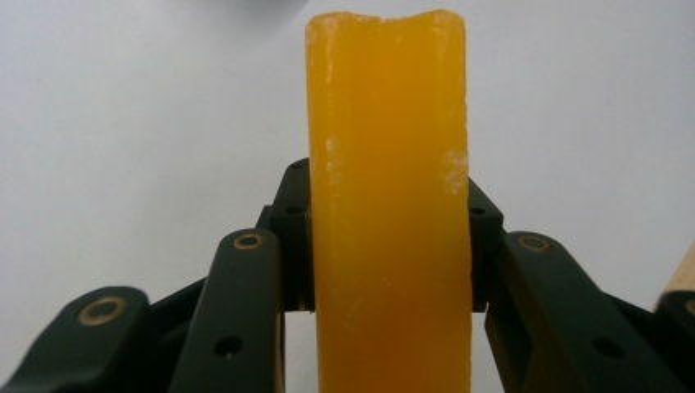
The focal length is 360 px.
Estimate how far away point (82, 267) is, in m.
0.19
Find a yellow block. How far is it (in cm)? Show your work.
Pixel: (384, 63)
Edge pixels: (312, 205), (466, 201)
Span in the image = sqrt((466 - 312)^2 + (205 - 201)^2) = 154 px
True span: about 3.3 cm
Depth = focal length * true span / span in the image = 360 * 3.3 / 154 = 7.7 cm
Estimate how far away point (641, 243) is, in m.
0.19
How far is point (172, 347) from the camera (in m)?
0.07
